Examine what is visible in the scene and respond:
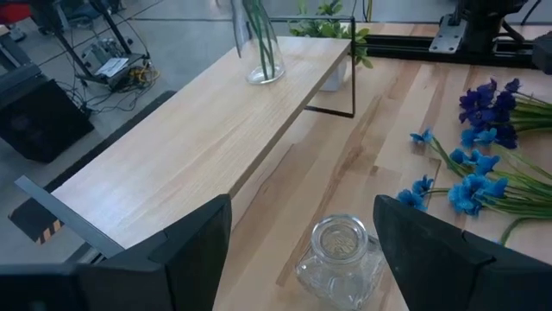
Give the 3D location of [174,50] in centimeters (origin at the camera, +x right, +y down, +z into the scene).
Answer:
(-119.3, -123.5, 319.7)

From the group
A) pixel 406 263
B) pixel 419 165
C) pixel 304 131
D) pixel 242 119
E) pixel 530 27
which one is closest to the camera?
pixel 406 263

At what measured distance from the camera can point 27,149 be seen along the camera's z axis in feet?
6.665

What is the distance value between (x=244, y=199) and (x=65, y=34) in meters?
3.708

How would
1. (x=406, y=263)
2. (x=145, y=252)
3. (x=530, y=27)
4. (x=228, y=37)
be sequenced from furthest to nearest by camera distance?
(x=228, y=37) > (x=530, y=27) > (x=406, y=263) > (x=145, y=252)

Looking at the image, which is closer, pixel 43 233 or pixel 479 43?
pixel 479 43

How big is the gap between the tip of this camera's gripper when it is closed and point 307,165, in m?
0.348

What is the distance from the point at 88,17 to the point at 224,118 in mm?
3801

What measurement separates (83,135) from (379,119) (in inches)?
100.32

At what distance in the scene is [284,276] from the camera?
1.110 ft

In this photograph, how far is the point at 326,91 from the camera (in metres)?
0.590

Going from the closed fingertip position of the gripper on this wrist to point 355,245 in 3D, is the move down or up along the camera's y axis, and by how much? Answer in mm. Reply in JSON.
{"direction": "down", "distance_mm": 50}

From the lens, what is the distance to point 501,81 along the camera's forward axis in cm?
49.7

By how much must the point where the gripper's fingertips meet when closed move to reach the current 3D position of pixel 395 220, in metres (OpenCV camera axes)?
(0.027, 0.001, -0.020)

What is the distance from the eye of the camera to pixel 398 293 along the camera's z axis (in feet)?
0.983

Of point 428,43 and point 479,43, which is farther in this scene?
point 428,43

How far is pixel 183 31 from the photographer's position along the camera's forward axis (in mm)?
3557

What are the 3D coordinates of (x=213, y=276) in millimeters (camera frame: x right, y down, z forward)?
(-20, 36, 85)

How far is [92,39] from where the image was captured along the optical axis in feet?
10.331

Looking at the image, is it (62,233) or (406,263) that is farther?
(62,233)

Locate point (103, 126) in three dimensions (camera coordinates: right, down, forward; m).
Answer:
(-1.491, -0.267, 2.357)

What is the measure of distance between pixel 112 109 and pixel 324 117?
258.7cm

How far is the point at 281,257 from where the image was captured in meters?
0.357

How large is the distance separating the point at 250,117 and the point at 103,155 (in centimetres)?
18.5

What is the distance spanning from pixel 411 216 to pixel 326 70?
1.039 feet

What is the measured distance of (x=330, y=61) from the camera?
1.259 ft

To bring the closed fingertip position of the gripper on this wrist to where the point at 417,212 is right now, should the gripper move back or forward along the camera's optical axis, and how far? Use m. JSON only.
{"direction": "back", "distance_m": 0.022}
